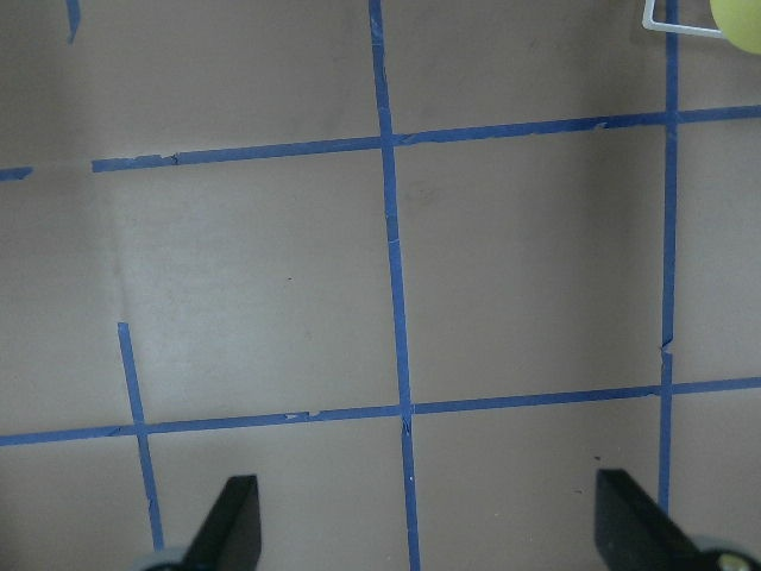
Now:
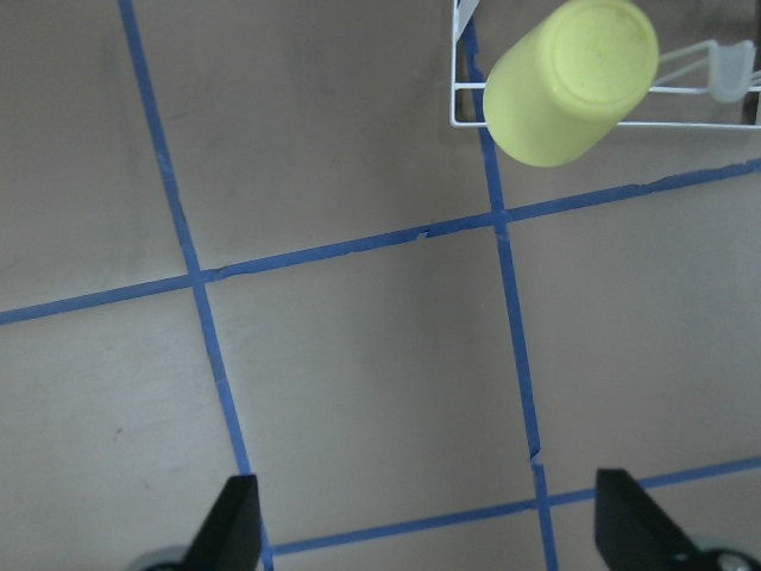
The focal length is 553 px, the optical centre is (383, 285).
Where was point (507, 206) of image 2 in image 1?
[680, 108]
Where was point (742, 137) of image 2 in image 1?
out of view
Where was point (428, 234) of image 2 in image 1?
[606, 125]
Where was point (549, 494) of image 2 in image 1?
[673, 382]
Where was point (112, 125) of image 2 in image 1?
out of view
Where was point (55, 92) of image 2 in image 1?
out of view
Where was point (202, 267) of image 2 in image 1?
[394, 131]
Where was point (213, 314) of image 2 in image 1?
[397, 177]
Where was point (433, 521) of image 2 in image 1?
[563, 397]
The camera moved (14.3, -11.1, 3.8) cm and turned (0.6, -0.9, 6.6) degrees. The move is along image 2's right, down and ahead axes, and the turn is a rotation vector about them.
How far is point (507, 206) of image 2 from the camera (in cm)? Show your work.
Match in image 1: (680, 108)
Lens distortion: small
With the camera's turn undone = (680, 108) rotated by (-0.6, 0.9, -6.6) degrees = (668, 79)
Parallax in x = 668 - 507 = 161 px
Pixels from centre = 668 - 383 = 285 px
Depth = (focal length * move right - pixels from centre * move ahead) / parallax = (553 * 14.3 - 285 * 3.8) / 161 = (7907.9 - 1083) / 161 = 6824.9 / 161 = 42.4 cm
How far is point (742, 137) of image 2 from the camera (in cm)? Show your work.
Match in image 1: out of view, so can't triangulate
Depth by eye: about 40.9 cm
